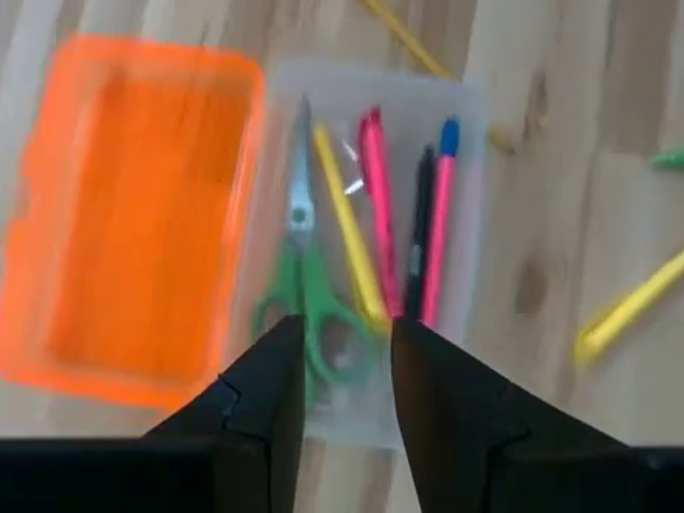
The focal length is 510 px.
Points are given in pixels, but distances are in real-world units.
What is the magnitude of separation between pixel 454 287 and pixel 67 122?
0.883 ft

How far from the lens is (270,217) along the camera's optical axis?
0.314 m

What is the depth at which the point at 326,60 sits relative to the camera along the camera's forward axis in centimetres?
34.1

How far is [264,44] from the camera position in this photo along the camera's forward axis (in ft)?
1.121

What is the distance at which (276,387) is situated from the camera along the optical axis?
0.072 meters

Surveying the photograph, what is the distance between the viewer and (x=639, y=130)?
0.341 metres

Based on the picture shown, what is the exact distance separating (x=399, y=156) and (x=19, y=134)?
25.9 cm

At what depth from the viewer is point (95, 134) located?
32.7 cm

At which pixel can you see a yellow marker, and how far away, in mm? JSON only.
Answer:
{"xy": [348, 225], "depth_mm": 314}

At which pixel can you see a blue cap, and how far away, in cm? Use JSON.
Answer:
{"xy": [449, 136], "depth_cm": 32.4}

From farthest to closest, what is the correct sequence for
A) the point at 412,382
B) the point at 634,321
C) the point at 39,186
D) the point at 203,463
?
the point at 634,321
the point at 39,186
the point at 412,382
the point at 203,463

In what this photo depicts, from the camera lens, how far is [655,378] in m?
0.324

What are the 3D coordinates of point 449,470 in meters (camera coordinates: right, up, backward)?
(0.016, -0.032, -0.075)

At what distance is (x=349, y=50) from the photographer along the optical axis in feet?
1.124

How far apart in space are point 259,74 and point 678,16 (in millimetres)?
284

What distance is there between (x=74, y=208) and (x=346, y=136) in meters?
0.185

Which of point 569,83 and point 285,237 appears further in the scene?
point 569,83

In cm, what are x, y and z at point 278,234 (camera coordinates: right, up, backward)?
(-4.1, 1.4, -31.6)

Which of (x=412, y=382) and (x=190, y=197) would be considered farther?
(x=190, y=197)
